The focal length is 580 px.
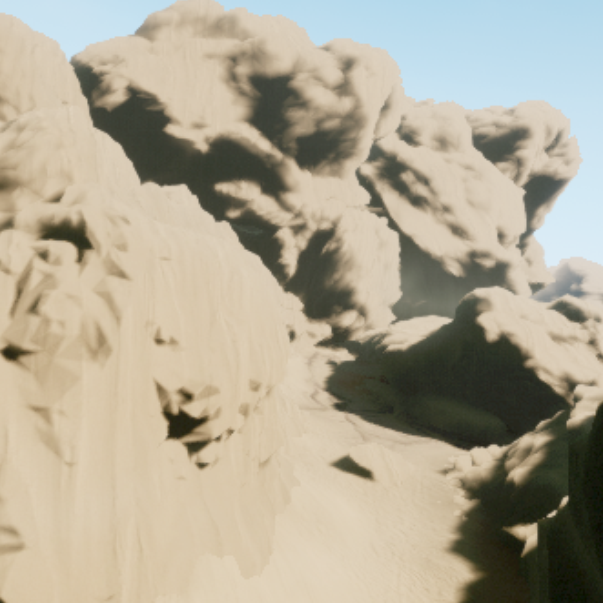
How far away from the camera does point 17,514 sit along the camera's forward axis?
486 inches

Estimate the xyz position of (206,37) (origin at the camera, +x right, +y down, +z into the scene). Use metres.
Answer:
(-12.51, -34.45, 74.51)

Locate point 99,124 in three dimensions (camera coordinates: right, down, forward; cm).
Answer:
(-2246, -1957, 6267)

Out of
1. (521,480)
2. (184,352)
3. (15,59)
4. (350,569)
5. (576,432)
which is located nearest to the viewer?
(184,352)

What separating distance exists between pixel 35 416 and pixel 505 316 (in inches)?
1522

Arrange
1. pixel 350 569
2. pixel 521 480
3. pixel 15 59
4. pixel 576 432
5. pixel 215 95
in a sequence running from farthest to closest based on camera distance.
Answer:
pixel 215 95 > pixel 15 59 > pixel 576 432 > pixel 521 480 > pixel 350 569

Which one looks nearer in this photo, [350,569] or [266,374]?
[266,374]

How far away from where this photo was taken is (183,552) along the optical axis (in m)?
15.5

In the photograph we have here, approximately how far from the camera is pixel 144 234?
2006 centimetres

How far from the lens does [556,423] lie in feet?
117

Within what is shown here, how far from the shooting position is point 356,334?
245 feet

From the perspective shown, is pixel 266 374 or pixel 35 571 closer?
pixel 35 571

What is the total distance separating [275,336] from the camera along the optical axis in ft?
72.6

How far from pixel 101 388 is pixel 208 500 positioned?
4970mm

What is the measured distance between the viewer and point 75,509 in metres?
13.4

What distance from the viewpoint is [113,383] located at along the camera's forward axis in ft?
52.0

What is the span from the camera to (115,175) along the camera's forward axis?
33.5 m

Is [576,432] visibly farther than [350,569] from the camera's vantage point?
Yes

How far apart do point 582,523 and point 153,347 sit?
15.7 meters

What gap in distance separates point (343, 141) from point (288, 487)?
53.8 m

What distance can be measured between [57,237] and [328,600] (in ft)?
50.1

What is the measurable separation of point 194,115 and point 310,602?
58.2 m

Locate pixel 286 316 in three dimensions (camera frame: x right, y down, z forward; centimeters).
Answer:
(-172, 147, 6162)
